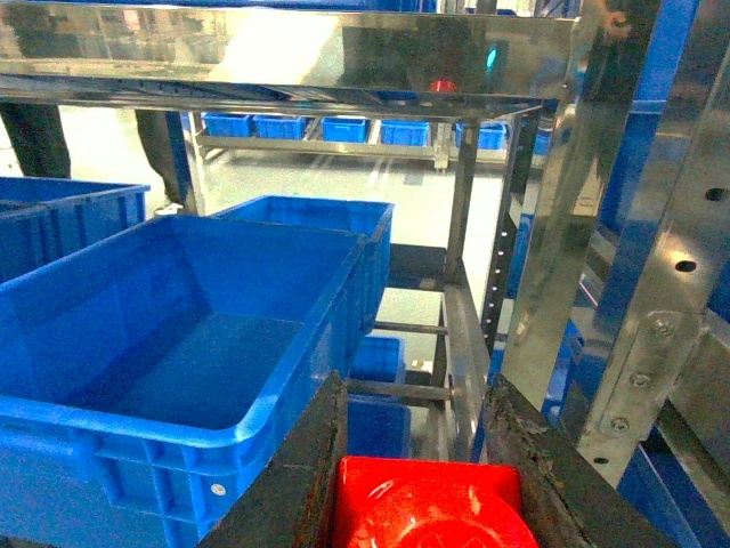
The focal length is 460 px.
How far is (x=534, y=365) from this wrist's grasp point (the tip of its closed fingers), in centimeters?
27.9

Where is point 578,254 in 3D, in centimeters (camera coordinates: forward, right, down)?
(30.2, 13.7, -2.2)

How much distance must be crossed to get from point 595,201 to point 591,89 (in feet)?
0.221

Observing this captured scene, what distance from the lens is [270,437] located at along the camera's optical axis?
0.309 m

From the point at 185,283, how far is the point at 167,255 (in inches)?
2.31

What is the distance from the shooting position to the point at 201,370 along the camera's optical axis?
62.0 cm

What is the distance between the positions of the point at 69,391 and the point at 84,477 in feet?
1.030

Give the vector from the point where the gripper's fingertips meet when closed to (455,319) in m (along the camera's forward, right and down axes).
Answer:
(0.802, 0.153, 0.042)

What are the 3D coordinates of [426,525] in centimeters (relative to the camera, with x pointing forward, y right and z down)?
(6.8, 0.8, 3.6)

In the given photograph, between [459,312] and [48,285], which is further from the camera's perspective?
[459,312]

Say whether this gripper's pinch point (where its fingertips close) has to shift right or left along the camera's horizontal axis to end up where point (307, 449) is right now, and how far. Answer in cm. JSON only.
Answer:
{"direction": "left", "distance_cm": 1.9}

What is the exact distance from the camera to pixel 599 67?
0.802 feet

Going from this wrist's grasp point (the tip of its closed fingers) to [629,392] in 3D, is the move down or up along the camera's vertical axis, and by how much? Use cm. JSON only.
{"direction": "down", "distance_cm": 6.6}

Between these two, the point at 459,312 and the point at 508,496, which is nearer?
the point at 508,496

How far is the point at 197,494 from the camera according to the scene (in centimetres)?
29.6

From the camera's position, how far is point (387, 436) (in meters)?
0.972

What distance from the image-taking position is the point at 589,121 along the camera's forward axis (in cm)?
25.9

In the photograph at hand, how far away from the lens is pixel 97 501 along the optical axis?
0.321 metres

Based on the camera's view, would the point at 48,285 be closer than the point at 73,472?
No

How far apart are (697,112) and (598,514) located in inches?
12.03

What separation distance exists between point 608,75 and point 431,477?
25.3 cm

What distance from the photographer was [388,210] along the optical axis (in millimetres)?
1011

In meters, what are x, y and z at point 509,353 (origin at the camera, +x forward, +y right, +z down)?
(0.350, 0.104, 0.052)

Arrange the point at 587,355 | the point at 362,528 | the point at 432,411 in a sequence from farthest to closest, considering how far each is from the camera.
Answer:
the point at 432,411 → the point at 587,355 → the point at 362,528

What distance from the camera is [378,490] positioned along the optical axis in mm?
77

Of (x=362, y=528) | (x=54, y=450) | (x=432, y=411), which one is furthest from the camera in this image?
(x=432, y=411)
